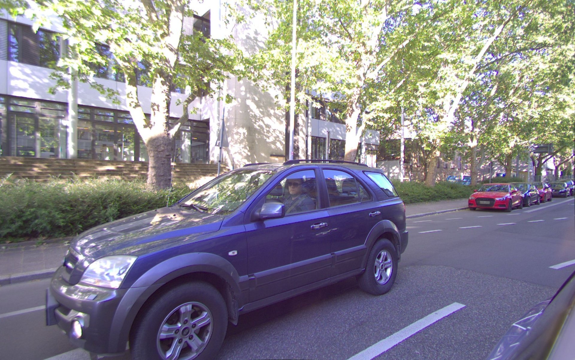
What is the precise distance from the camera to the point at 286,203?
3728mm

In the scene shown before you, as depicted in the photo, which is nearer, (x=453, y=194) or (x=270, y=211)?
(x=270, y=211)

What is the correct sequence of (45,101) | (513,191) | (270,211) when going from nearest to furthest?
1. (270,211)
2. (513,191)
3. (45,101)

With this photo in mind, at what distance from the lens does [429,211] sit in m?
13.6

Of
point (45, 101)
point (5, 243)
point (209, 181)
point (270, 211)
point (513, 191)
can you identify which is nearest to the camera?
point (209, 181)

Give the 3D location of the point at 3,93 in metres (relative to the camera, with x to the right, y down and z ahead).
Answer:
(-14.38, -4.09, 15.28)

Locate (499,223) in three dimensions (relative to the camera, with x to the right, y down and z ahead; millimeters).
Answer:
(7392, 1552, 10178)

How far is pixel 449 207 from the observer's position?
15.3 m

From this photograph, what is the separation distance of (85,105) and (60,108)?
1.23 m

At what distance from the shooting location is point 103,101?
18.0m

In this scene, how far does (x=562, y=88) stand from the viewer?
27842mm

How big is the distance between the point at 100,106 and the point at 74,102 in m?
1.34

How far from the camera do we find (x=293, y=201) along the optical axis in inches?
144

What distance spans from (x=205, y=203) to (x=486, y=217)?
1314cm

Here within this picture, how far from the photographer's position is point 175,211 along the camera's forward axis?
9.71 ft

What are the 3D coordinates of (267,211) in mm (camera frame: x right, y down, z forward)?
(-238, 492, 4384)

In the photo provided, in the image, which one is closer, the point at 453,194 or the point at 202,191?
the point at 202,191

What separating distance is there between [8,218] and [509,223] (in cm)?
1395

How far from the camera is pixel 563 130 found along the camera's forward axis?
34.4m

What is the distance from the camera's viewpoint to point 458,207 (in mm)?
15640

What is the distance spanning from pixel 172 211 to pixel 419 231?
25.5 ft

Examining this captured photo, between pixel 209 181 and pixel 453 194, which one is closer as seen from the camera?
pixel 209 181

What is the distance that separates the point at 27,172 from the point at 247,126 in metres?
11.2
